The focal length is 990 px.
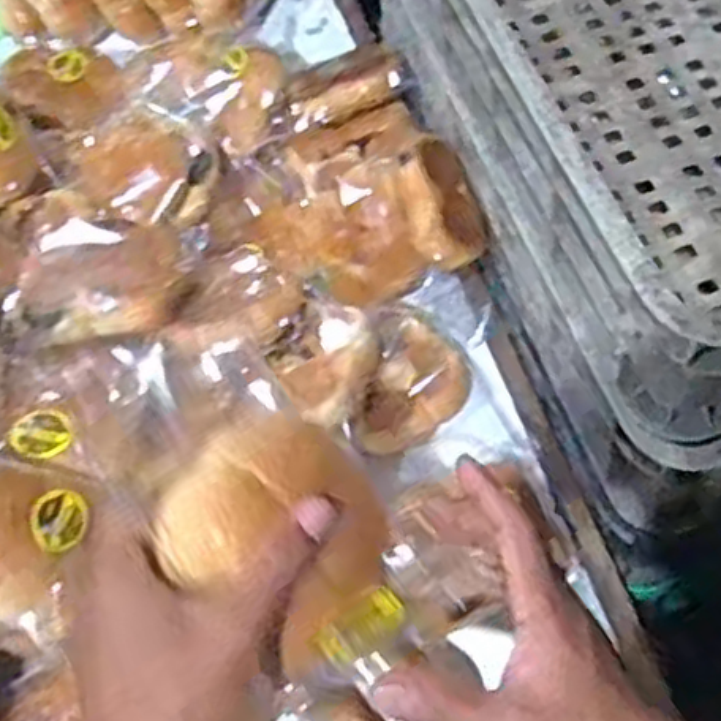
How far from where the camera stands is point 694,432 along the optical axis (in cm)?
58.0

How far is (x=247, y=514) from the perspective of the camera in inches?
17.94

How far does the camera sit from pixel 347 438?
29.06 inches

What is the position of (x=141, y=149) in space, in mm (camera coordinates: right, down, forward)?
(-176, -177, 851)

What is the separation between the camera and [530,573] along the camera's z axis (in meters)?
0.479

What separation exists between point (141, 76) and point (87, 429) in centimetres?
39.2

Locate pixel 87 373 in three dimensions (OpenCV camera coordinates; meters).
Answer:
(-0.172, 0.006, 0.690)

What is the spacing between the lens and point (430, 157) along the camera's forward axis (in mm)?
756

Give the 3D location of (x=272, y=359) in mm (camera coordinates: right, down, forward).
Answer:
(-62, -3, 763)

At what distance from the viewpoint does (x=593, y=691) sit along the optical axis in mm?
454

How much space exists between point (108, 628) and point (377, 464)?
1.059 feet

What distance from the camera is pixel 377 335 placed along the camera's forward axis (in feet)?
2.523

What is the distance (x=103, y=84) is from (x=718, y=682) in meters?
0.754

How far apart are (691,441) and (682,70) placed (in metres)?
0.315

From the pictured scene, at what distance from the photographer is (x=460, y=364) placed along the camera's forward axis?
2.558 feet

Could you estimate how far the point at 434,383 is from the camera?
77.3cm
